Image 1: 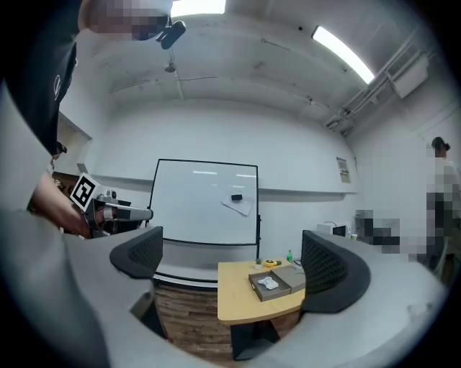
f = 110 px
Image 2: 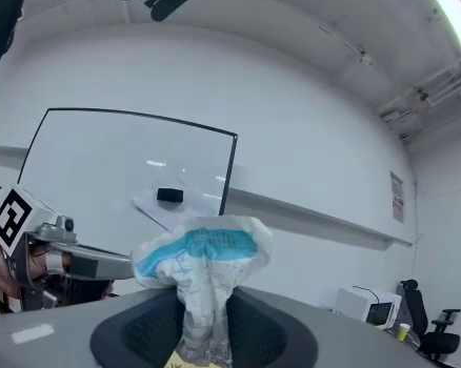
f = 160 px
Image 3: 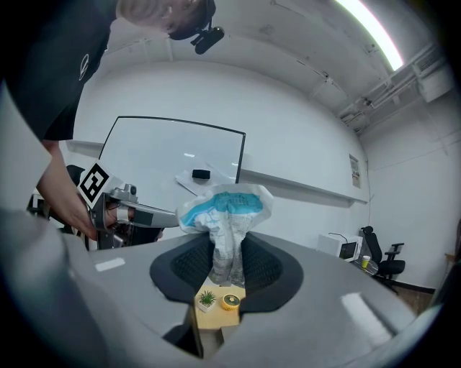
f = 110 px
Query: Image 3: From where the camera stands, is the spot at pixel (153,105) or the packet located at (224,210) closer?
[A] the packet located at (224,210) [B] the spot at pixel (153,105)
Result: A
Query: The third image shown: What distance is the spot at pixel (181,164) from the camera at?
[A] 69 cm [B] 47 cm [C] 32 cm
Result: A
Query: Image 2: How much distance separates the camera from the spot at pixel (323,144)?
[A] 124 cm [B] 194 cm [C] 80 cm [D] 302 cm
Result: A
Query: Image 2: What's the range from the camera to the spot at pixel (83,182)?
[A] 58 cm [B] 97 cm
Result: A
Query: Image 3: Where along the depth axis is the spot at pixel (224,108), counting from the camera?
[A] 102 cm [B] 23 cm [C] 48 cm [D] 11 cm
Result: A
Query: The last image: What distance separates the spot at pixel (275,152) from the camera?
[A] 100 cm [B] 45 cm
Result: A
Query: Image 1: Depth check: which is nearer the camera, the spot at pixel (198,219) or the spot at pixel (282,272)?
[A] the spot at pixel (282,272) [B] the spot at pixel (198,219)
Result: A
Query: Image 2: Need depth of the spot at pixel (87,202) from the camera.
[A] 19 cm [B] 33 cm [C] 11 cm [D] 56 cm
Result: D
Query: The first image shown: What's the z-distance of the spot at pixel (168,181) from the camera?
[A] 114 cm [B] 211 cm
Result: A
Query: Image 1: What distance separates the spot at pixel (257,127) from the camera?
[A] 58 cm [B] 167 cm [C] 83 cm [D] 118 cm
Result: B
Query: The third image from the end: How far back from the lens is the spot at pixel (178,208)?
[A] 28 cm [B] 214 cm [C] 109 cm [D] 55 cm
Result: C
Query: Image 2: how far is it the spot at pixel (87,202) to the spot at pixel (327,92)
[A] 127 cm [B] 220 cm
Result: B
